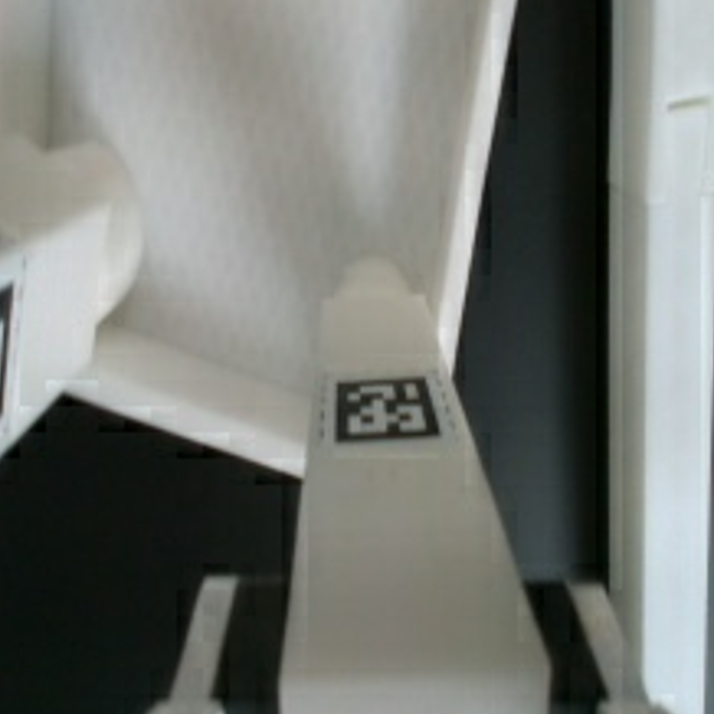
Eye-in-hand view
Q1. What depth does the camera see pixel (x=630, y=558) at?
a) 94 millimetres
b) 49 millimetres
c) 179 millimetres
d) 342 millimetres
A1. c)

Q2. Let me know the depth of pixel (x=234, y=221).
a) 187 millimetres
b) 319 millimetres
A2. a)

Q3. what is distance of pixel (x=96, y=309) to the camera
a) 724 millimetres
b) 351 millimetres
c) 170 millimetres
A3. c)

Q4. Where along the depth axis is pixel (x=594, y=289), counting from the camera?
a) 107 millimetres
b) 185 millimetres
c) 318 millimetres
A4. b)

Q5. Pixel (x=8, y=479) is how far from the camera?
a) 663 millimetres
b) 212 millimetres
c) 375 millimetres
A5. b)

Q6. What's the 3D distance pixel (x=630, y=558) to pixel (x=8, y=479)?
a) 139 millimetres
b) 238 millimetres
A6. b)

